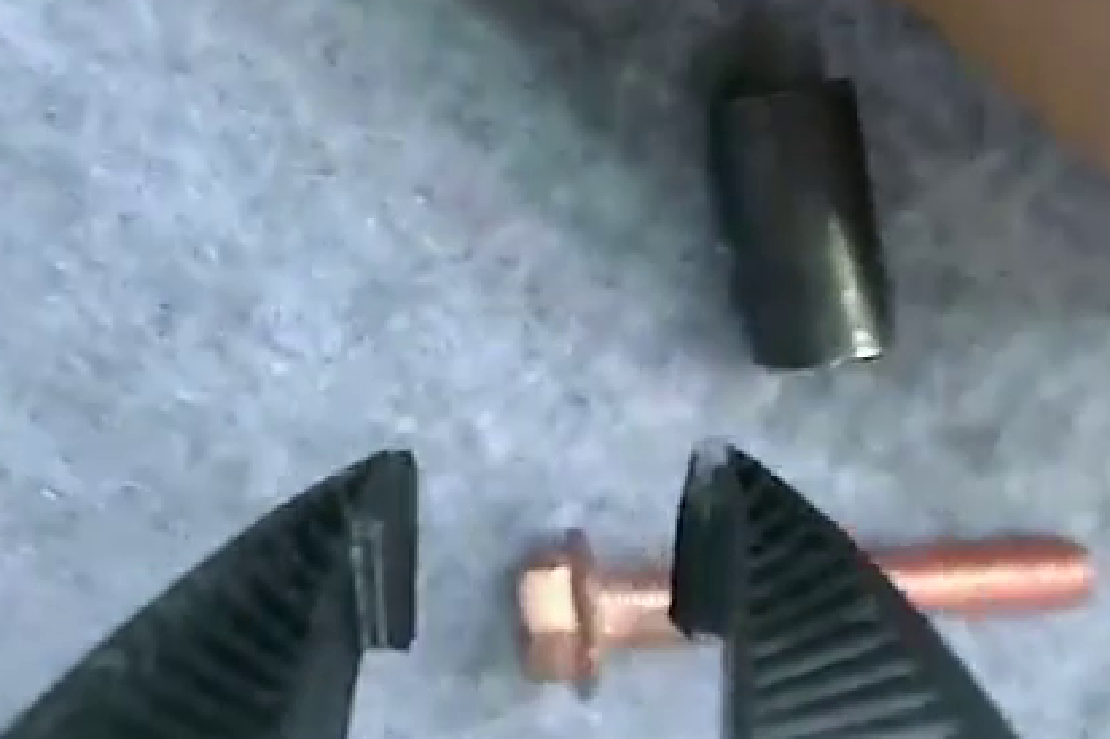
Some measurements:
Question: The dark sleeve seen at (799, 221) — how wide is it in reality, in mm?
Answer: Approximately 19mm.

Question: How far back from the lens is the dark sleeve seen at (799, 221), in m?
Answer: Approximately 0.152m.

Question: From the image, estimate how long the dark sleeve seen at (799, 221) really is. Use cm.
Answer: Approximately 3.5cm.

